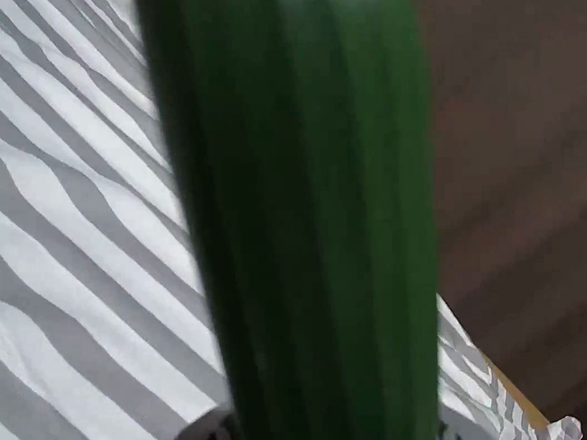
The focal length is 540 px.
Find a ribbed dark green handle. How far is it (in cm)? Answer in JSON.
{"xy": [274, 4], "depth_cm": 5.4}
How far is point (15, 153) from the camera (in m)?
0.188
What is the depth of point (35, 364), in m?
0.144
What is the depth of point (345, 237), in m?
0.062
